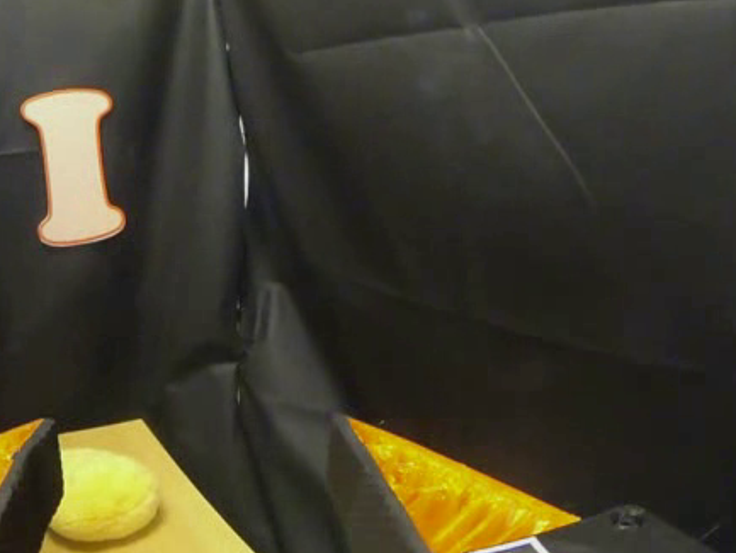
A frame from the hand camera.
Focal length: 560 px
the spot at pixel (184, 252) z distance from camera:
40 in
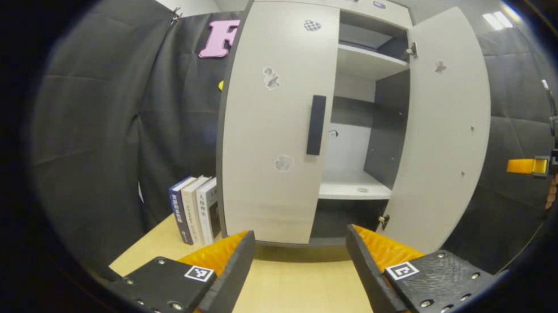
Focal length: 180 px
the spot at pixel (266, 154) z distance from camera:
17 in
